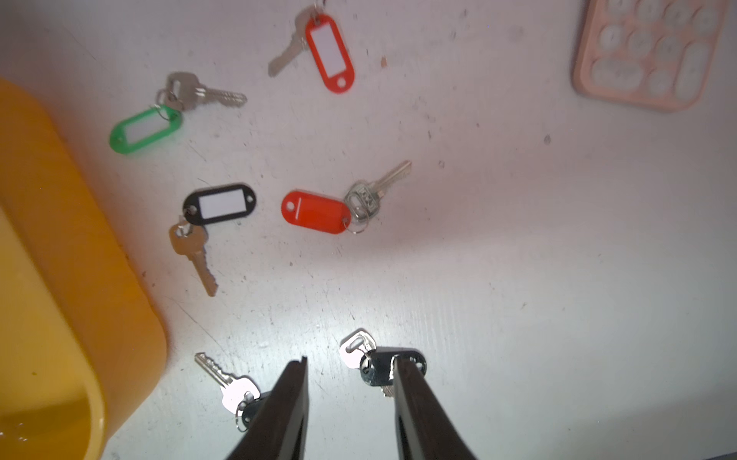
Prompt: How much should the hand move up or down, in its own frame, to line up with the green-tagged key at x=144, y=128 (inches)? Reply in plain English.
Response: Aligning the fingers with the green-tagged key at x=144, y=128, as seen in the wrist camera, takes a vertical move of 2.6 inches up.

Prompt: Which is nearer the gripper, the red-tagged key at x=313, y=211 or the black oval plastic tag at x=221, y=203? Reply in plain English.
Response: Of the two candidates, the black oval plastic tag at x=221, y=203 and the red-tagged key at x=313, y=211, the one nearest the TCP is the red-tagged key.

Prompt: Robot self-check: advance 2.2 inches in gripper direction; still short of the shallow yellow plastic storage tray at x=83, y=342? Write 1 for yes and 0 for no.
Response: 0

